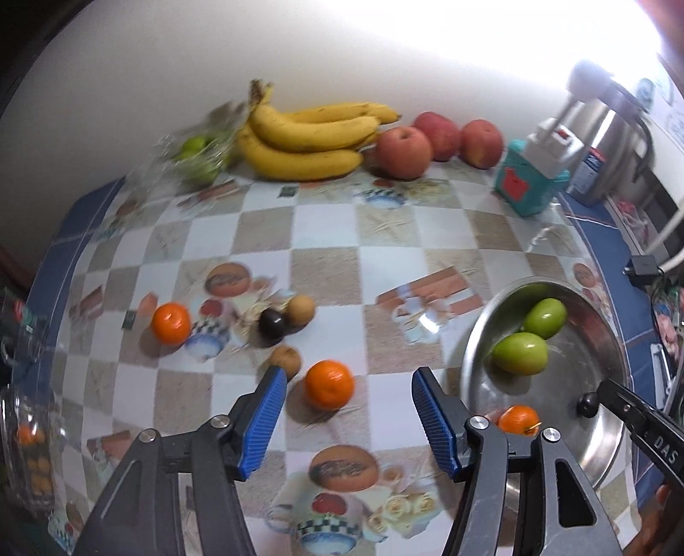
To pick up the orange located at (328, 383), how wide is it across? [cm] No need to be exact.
4 cm
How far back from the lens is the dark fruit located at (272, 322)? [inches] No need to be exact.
8 in
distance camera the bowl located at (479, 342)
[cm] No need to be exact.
18 cm
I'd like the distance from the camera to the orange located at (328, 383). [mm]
173 mm
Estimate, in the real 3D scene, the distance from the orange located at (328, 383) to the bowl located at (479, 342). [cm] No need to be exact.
12 cm
